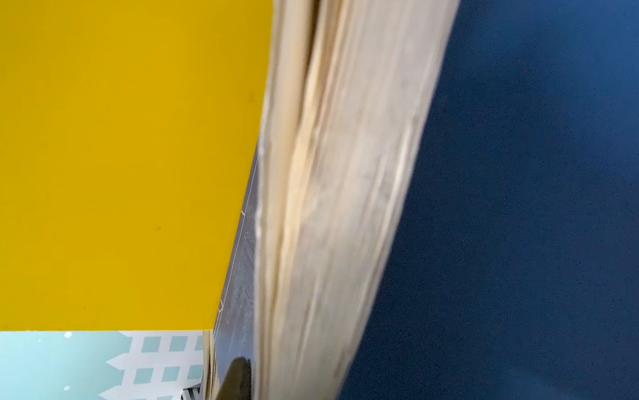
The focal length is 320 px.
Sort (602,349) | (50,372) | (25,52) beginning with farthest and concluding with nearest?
(50,372) → (25,52) → (602,349)

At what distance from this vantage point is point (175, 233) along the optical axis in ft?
0.49

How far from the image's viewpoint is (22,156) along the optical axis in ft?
0.35

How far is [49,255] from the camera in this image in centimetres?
12.0

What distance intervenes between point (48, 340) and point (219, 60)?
0.55m

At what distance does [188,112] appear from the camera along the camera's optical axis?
0.14 m

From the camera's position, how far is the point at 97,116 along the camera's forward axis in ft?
0.39

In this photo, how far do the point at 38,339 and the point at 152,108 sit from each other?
0.52 m

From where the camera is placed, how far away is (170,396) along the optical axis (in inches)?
22.67

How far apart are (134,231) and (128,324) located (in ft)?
0.15

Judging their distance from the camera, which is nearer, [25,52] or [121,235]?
[25,52]

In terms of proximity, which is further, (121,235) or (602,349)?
(121,235)

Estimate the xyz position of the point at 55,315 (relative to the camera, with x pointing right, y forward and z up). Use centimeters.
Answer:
(-12.1, 12.6, -5.0)

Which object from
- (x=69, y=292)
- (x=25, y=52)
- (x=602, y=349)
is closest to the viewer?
(x=602, y=349)

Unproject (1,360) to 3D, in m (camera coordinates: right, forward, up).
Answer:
(-0.477, 0.398, -0.227)

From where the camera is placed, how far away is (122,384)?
1.684 ft

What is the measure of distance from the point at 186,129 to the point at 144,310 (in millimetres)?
90

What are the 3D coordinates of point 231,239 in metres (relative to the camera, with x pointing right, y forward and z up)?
(-0.050, 0.169, -0.021)

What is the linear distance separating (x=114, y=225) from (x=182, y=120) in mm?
56

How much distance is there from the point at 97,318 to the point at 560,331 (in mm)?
171

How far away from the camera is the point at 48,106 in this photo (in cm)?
10.9

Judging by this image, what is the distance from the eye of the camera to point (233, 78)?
0.493ft

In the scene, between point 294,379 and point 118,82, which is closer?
point 294,379
